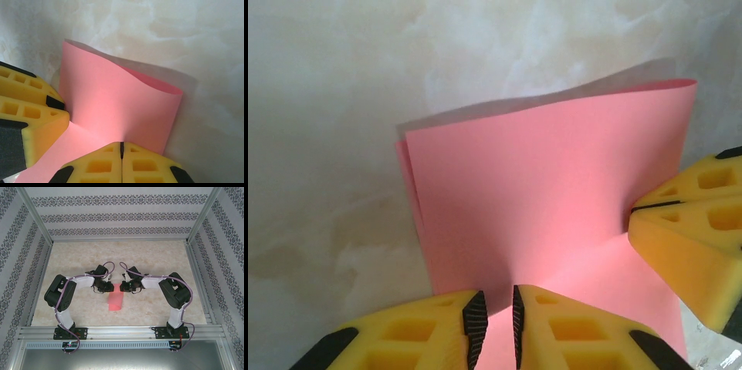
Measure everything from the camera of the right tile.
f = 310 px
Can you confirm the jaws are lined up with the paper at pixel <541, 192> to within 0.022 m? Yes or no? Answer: no
